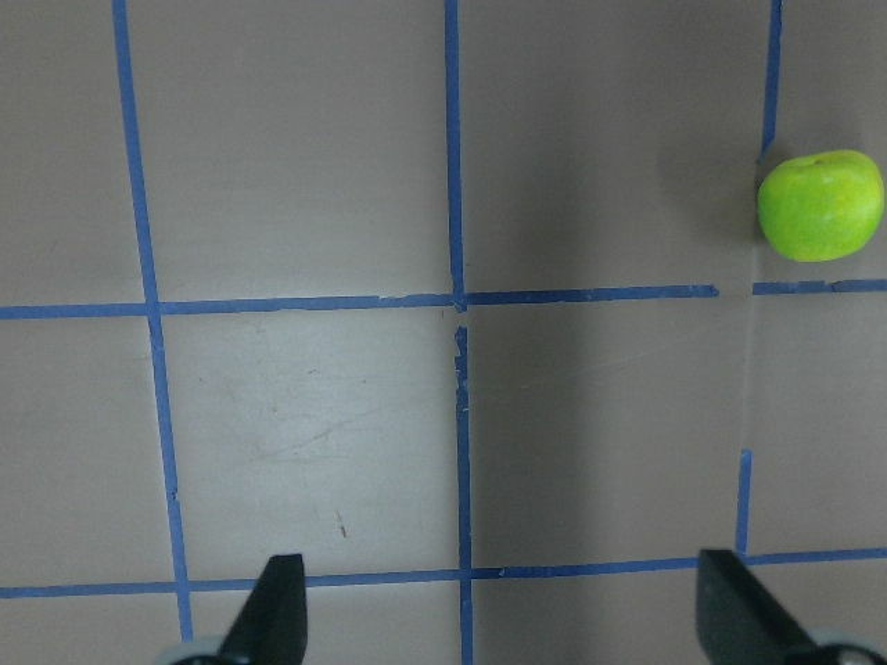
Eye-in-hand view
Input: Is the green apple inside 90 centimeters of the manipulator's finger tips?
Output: Yes.
